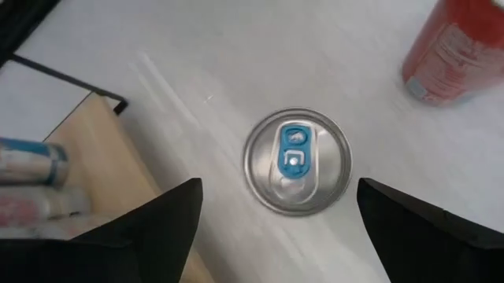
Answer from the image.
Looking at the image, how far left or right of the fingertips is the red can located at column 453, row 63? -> 0.114 m to the right to line up with the red can located at column 453, row 63.
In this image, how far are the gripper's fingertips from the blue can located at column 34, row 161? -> 0.269 m away.
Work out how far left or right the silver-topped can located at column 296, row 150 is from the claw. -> My estimate is 0.031 m to the right.
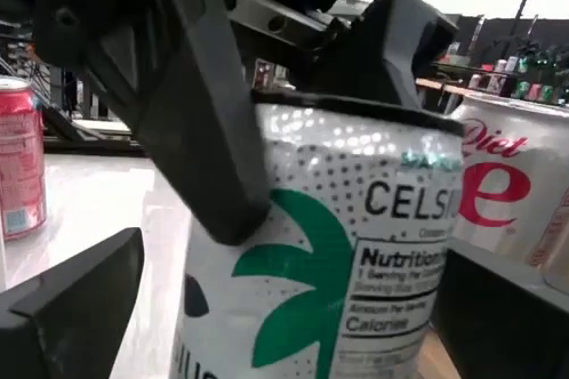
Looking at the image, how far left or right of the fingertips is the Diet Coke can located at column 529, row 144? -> 0.117 m to the right to line up with the Diet Coke can located at column 529, row 144.
